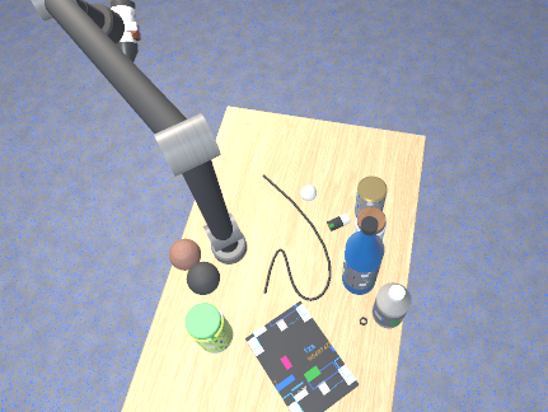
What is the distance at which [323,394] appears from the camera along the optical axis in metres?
1.01

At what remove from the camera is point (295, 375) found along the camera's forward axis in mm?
1034

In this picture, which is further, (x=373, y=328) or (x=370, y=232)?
(x=373, y=328)

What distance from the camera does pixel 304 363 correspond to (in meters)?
1.04

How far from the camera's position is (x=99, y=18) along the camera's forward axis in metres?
1.03

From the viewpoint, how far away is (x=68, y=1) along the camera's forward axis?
2.852 feet

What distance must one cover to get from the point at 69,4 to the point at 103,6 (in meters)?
0.21

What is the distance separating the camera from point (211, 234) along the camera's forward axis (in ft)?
3.53

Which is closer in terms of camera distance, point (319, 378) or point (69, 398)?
point (319, 378)

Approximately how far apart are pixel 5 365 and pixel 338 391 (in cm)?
151.0

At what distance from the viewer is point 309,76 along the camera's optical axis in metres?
2.47

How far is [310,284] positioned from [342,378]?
0.709 ft

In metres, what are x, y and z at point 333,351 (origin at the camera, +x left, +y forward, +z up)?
(-0.125, 1.049, -0.304)

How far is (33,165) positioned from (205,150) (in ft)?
6.55

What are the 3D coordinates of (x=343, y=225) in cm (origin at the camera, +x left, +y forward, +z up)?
(-16.6, 118.3, -4.7)

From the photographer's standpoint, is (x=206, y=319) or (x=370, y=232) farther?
(x=206, y=319)

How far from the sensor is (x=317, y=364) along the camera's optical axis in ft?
3.41
